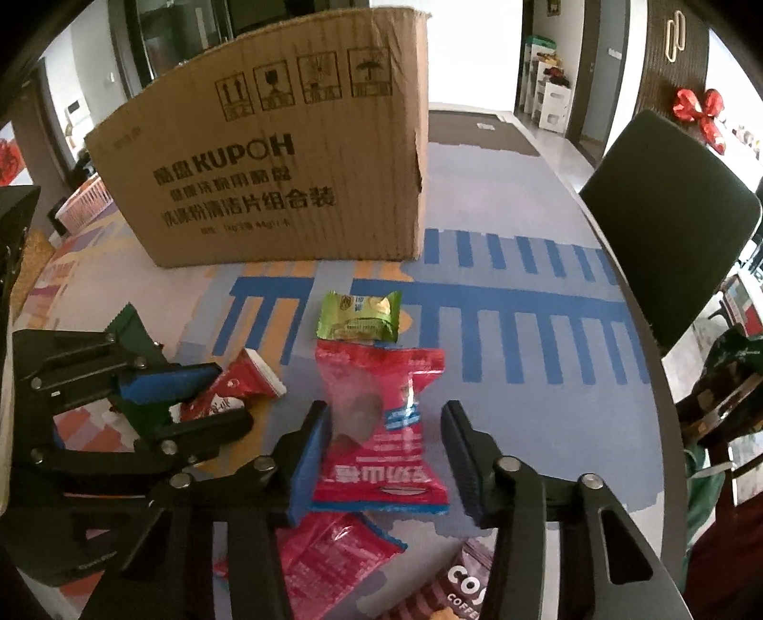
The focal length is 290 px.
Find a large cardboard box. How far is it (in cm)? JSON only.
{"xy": [286, 162], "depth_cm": 12.3}
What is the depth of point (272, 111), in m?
0.10
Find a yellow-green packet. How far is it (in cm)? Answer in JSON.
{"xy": [359, 317], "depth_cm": 14.6}
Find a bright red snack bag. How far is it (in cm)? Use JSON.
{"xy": [382, 430], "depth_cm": 9.9}
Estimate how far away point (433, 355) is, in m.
0.12
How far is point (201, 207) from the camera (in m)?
0.15
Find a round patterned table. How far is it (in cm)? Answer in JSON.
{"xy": [525, 334], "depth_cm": 15.0}
